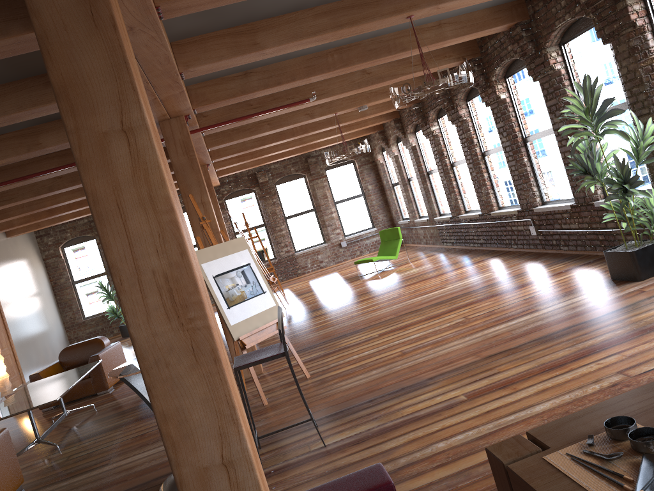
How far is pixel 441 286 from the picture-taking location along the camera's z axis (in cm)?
833

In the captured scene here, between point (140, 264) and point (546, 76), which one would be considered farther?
point (546, 76)

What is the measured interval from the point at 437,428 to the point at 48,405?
6.56 m

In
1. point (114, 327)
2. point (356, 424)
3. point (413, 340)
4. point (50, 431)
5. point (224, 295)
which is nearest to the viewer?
point (356, 424)

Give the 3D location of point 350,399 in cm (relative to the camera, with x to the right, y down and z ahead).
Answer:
(20, 150, 473)

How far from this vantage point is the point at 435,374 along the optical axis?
15.4 ft

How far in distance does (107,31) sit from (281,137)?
8970mm

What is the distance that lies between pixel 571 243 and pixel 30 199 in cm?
820

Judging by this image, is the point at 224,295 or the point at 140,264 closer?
the point at 140,264

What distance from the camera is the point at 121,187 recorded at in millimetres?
2078

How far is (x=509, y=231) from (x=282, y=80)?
493 cm

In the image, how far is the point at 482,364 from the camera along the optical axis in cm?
460

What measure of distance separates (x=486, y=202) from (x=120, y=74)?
8.74 metres

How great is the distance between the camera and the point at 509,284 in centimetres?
711

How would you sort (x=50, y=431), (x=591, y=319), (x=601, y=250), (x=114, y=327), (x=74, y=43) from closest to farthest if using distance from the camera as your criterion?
(x=74, y=43)
(x=591, y=319)
(x=50, y=431)
(x=601, y=250)
(x=114, y=327)

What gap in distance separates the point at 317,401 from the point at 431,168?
8537 millimetres

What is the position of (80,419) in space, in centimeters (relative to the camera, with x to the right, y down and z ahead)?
(-304, 246, 698)

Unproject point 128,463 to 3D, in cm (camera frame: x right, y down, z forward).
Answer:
(-169, 208, 482)

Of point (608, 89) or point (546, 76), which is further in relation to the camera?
point (546, 76)

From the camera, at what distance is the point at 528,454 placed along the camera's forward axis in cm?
197

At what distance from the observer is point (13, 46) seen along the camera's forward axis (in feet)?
11.6

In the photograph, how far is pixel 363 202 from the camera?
53.6 ft

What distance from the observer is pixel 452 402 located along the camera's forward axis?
4.02m
